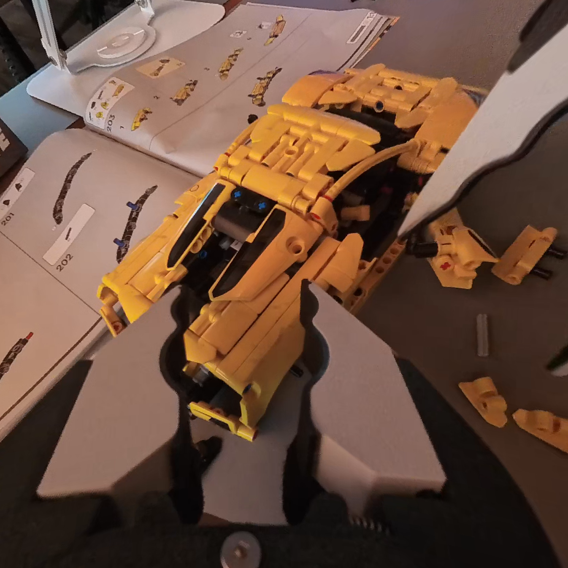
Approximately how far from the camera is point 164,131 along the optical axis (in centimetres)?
29.3

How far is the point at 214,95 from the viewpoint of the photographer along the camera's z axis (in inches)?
12.99

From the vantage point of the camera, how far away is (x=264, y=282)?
0.154m

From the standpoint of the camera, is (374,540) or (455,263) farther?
(455,263)

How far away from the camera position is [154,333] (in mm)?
97

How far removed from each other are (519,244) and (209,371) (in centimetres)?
18.7

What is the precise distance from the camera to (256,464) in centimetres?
16.1

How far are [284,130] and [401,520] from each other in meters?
0.180

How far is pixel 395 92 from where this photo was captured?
0.777 feet

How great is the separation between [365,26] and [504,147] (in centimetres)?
30.1

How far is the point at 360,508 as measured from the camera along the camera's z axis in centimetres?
6.4

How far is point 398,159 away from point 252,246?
102 millimetres

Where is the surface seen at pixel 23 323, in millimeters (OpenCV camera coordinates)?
(-183, 28, 218)

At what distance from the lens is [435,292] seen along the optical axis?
0.666 feet

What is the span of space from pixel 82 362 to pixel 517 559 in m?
0.097

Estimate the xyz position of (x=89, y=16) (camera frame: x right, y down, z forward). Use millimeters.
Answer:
(-1133, -1512, 2002)

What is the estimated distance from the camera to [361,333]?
105mm

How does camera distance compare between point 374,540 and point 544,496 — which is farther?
point 544,496

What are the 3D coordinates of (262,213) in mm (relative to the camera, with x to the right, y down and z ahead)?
(-12, -32, 166)
